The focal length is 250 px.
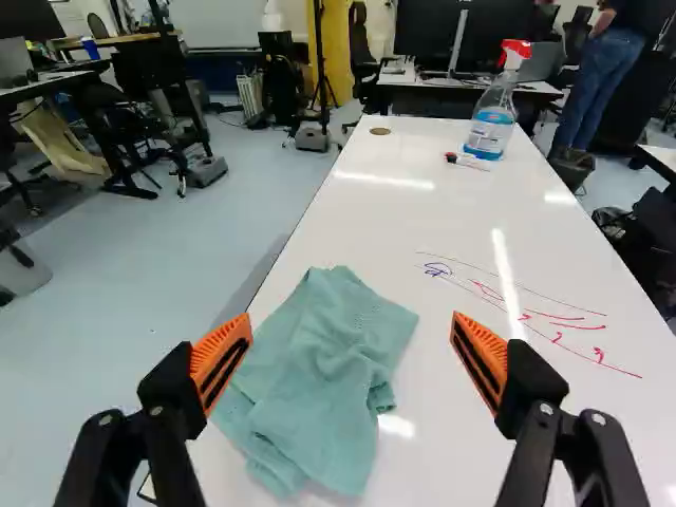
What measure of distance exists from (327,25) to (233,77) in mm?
2063

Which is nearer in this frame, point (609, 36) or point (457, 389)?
point (457, 389)

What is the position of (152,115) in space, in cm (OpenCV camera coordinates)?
(-175.2, -132.5, 219.9)

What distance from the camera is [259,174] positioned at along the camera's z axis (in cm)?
237.9

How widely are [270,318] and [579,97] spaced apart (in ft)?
9.59

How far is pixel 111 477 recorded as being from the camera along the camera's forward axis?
3.48 inches

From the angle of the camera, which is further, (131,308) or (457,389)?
(131,308)

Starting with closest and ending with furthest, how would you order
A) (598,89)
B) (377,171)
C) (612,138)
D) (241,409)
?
(241,409) → (377,171) → (598,89) → (612,138)

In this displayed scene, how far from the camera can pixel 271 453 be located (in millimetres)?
224

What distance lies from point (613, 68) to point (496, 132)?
225.0 centimetres

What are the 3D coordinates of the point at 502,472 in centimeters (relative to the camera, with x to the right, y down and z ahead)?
(14.2, 19.4, 22.9)

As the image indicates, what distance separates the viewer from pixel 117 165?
205.0 centimetres

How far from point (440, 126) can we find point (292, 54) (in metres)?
2.80

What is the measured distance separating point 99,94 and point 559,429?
2.74 m

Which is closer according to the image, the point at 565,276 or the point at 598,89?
the point at 565,276

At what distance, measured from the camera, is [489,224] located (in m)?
0.51

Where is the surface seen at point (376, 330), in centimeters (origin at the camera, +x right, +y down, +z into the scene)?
(3.5, 8.3, 31.7)

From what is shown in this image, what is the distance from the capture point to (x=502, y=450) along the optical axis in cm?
24.1

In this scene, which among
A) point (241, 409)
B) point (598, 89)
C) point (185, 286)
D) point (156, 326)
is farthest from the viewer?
point (598, 89)

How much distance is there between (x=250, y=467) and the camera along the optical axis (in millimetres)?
215

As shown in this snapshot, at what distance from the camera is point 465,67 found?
5.463 ft

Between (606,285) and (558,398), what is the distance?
435 mm

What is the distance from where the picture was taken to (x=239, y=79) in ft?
10.46
